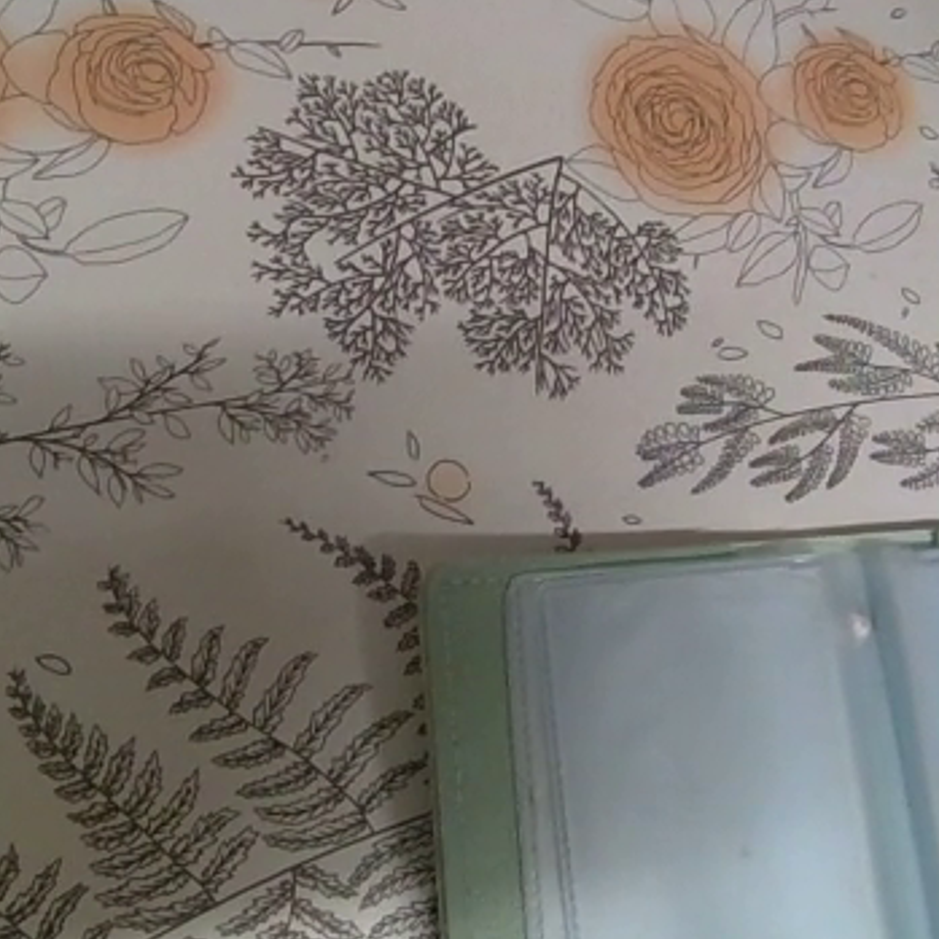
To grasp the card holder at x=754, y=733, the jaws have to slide right.
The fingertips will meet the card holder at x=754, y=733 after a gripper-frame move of 1.9 inches right, 2.1 inches down and 2.4 inches forward.
